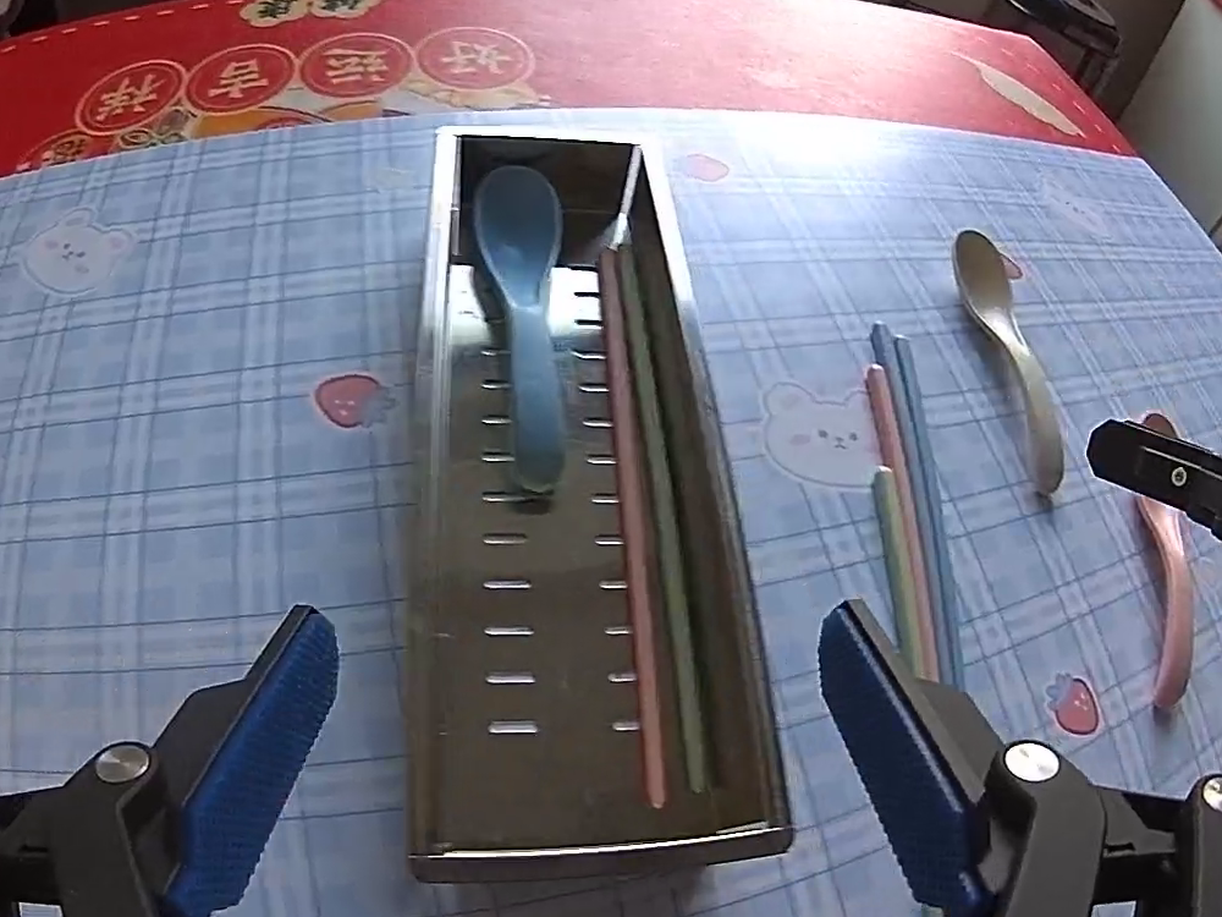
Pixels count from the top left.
Is a small rightward camera yaw a good way to centre the pink spoon at [1166, 526]?
Yes
If the robot grabbed at the view's centre and missed the pink spoon at [1166, 526], which way should the next attempt move, right or left?
Right
